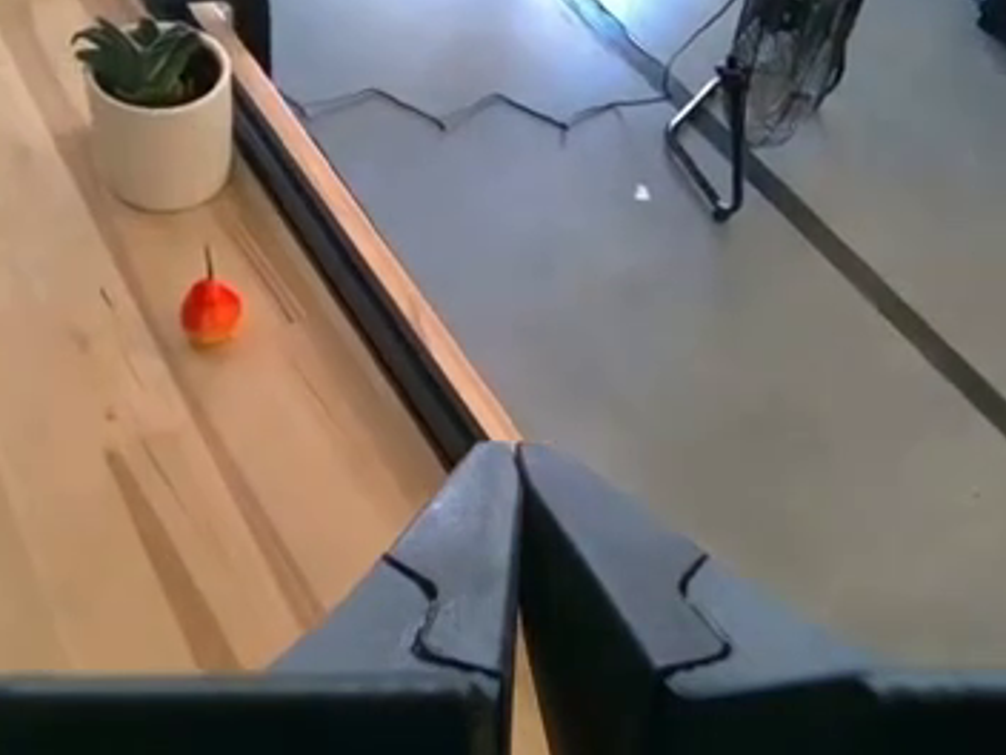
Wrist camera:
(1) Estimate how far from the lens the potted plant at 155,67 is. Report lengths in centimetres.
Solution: 48.0
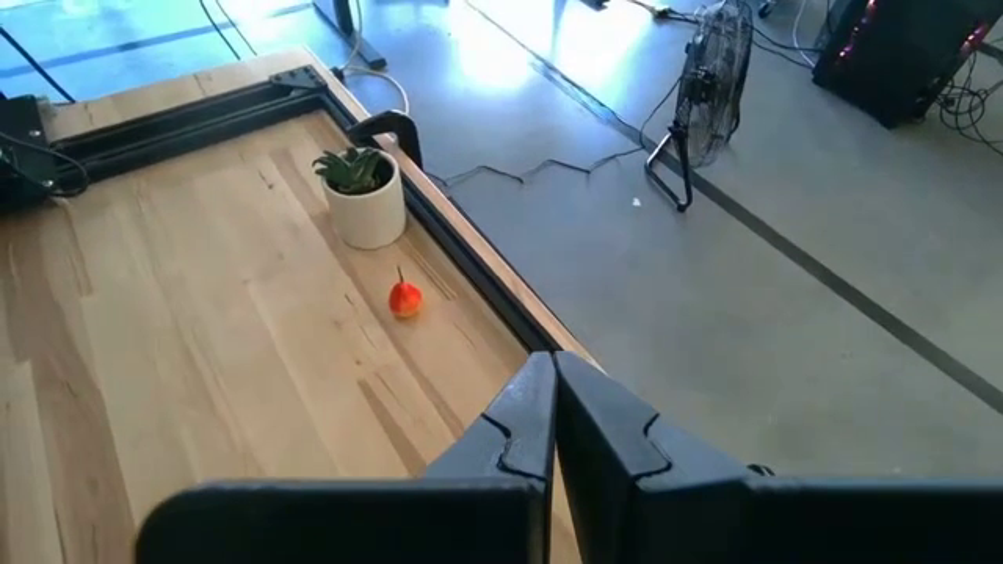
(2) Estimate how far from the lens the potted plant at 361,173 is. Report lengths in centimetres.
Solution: 49.1
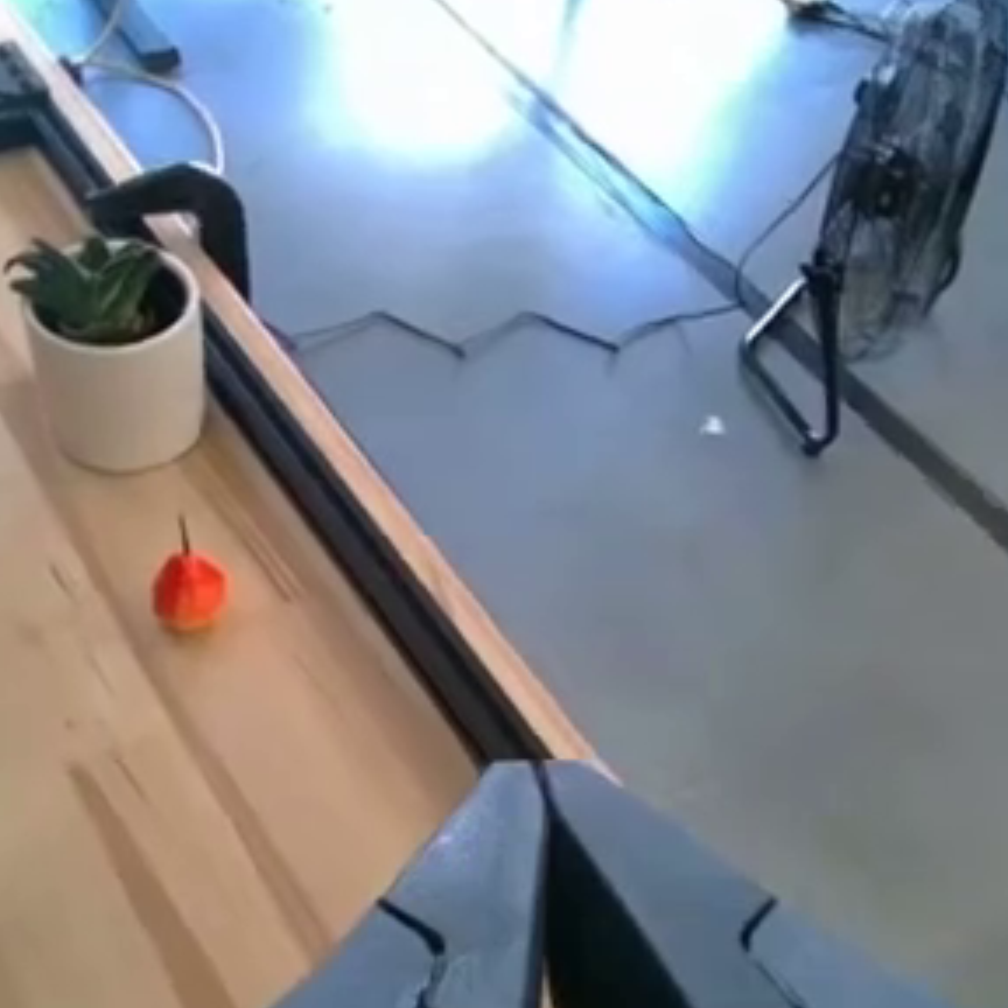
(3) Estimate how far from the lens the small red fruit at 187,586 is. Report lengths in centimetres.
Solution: 46.1
